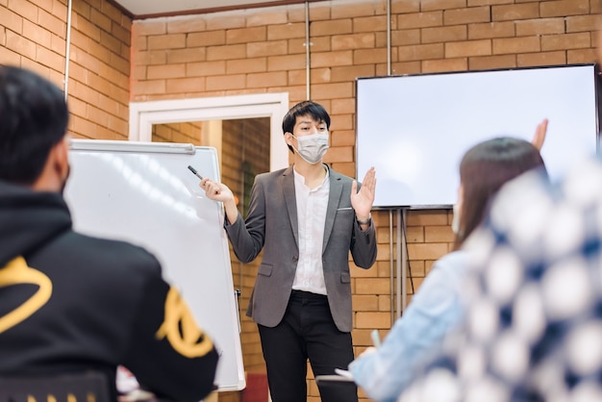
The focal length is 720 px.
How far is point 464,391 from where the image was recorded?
2.70 feet

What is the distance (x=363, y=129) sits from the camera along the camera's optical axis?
4180 mm

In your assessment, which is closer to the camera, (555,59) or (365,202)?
(365,202)

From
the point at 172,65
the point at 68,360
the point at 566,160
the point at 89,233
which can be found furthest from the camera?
the point at 172,65

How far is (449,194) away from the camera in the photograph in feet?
13.3

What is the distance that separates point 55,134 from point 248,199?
3539 millimetres

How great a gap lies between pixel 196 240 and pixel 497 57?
2333 mm

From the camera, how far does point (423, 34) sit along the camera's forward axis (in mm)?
4312

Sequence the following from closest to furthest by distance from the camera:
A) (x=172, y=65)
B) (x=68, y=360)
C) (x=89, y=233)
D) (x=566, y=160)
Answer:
(x=68, y=360) < (x=89, y=233) < (x=566, y=160) < (x=172, y=65)

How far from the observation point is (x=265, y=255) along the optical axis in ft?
9.72

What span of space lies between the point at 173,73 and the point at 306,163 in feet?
6.32

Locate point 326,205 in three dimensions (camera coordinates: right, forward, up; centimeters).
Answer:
(11, 300, -2)

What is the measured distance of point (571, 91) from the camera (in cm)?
396

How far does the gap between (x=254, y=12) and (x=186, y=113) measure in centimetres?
78

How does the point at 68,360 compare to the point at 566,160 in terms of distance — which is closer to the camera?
the point at 68,360

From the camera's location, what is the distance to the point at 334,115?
4.35 m

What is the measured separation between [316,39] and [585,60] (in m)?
1.58

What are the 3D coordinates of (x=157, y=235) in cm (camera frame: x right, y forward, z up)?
(-55, 273, -13)

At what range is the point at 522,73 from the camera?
13.3 ft

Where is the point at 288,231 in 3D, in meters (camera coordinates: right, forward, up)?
(-0.05, 2.95, -0.12)

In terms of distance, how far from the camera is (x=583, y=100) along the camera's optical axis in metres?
3.94

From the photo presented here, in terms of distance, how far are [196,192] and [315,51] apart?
1.90 meters

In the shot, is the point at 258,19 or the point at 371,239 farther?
the point at 258,19
